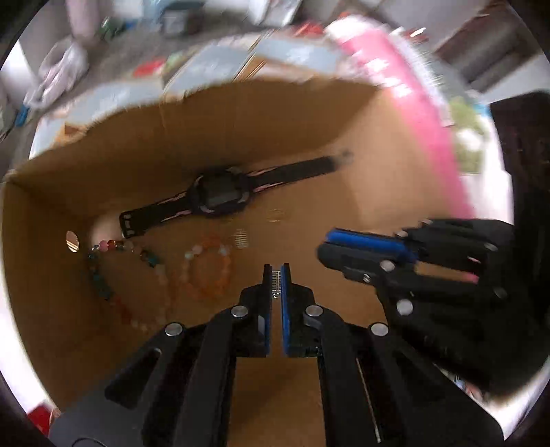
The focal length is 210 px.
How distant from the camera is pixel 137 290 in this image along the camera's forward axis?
0.14 meters

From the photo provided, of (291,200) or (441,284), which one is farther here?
(291,200)

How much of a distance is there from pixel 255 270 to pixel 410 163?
193mm

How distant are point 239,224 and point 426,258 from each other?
0.15 meters

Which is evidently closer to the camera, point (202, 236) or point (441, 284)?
point (441, 284)

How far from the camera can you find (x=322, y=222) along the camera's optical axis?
0.23 meters

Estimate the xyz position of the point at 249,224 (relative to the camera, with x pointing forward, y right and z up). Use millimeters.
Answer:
(197, -26, -3)

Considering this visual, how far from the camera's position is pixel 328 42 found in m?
0.28

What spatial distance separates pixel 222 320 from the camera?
70 mm

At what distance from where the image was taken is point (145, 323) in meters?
0.14

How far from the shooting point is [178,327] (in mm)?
65

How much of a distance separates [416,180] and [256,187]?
168 mm

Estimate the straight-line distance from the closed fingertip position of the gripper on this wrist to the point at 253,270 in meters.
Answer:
0.06

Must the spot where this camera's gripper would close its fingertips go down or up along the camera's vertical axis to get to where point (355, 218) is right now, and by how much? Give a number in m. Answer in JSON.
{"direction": "up", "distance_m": 0.038}

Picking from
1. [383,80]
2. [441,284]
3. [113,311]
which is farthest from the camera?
[383,80]

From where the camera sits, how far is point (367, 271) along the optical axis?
4.42 inches

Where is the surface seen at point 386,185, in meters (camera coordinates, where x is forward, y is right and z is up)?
(0.214, 0.123, 0.040)

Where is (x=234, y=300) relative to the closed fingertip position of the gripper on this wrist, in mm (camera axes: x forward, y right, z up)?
(42, -37, -35)

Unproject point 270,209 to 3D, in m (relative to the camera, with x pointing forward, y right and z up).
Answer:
(0.207, -0.007, 0.011)

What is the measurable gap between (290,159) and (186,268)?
0.509 ft

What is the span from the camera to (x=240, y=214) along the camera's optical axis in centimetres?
19.5

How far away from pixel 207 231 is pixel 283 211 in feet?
0.25

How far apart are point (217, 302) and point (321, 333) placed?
0.12 metres

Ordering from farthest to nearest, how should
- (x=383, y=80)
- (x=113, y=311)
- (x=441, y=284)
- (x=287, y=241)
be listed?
1. (x=383, y=80)
2. (x=287, y=241)
3. (x=113, y=311)
4. (x=441, y=284)

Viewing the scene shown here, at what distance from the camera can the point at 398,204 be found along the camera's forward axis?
0.21 meters

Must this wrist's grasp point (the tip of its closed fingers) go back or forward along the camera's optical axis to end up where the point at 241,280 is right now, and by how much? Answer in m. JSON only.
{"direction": "forward", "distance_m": 0.050}

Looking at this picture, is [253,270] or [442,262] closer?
[442,262]
